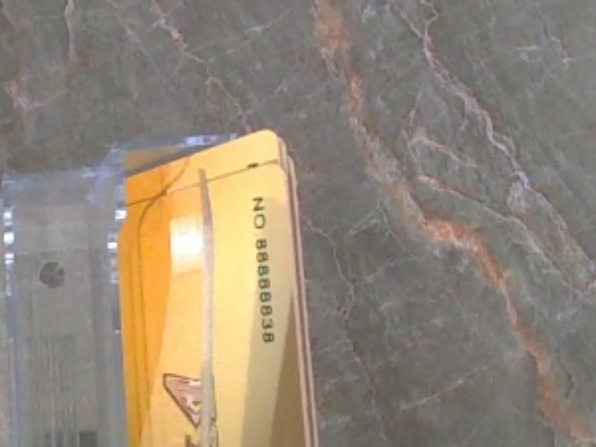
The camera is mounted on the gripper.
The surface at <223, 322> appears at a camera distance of 5.5 inches.
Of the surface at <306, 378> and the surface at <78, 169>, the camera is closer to the surface at <306, 378>.
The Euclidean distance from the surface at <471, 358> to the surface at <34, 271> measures 5.4 inches.
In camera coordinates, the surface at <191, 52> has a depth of 9.8 inches.
